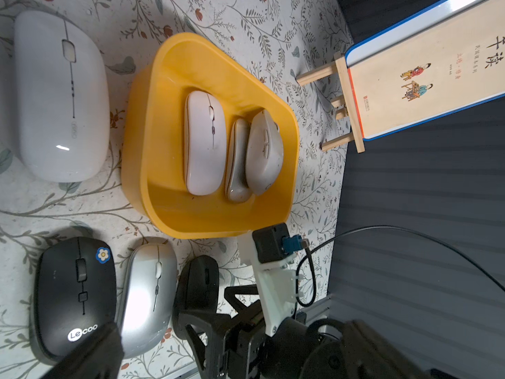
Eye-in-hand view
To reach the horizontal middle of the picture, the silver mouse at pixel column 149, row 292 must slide right.
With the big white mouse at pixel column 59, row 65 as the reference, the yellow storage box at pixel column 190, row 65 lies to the right in the picture.
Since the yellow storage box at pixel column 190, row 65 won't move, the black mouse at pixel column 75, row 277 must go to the right in the image to meet it.
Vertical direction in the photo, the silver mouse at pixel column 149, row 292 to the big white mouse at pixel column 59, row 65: up.
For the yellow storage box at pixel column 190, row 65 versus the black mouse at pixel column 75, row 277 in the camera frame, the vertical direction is up.
